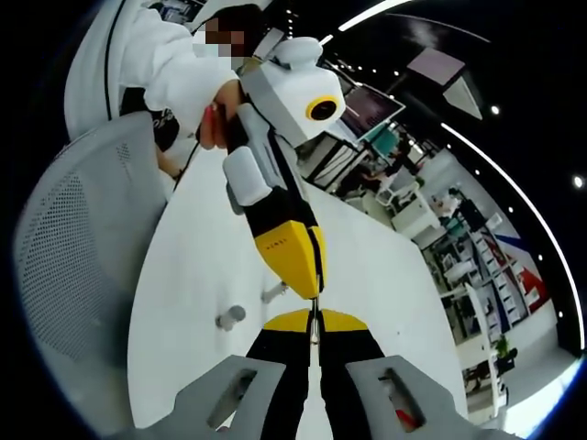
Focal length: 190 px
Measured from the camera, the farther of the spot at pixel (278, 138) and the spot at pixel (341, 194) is the spot at pixel (341, 194).
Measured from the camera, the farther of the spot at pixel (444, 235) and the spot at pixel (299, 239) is the spot at pixel (444, 235).
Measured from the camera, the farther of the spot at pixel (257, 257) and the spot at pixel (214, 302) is the spot at pixel (257, 257).
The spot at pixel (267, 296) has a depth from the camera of 28.2 cm.
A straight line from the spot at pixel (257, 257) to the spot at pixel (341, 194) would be 220.1 cm long.
